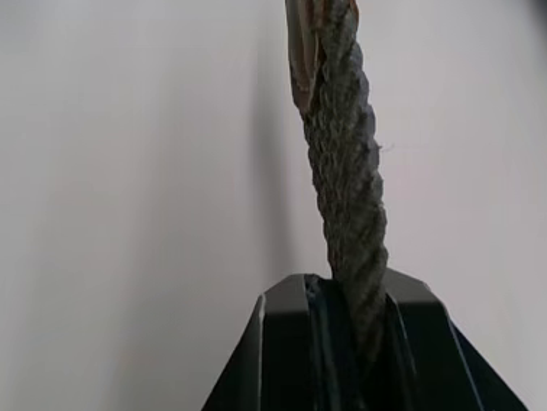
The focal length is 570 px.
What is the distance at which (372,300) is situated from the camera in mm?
69

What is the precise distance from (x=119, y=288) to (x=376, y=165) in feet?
0.385

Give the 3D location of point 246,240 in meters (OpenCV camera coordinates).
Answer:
(-0.008, 0.011, 0.174)

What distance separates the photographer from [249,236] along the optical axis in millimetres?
174

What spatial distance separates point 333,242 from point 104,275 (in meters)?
0.112

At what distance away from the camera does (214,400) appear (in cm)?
6.3

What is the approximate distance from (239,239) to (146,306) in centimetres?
3.4

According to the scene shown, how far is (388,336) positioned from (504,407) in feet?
0.049

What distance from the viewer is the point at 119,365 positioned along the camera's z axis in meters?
0.157

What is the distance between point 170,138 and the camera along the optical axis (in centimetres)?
19.6

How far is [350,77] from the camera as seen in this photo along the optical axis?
7.9cm

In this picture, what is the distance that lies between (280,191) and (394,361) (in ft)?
0.394

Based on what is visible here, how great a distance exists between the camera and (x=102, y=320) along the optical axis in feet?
0.544

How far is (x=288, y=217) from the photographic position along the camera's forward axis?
17.5 centimetres

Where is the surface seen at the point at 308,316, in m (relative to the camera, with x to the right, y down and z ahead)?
(0.004, 0.014, 0.068)

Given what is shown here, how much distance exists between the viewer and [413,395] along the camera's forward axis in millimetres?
58

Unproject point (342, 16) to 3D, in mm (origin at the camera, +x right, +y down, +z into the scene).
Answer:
(10, -27, 81)
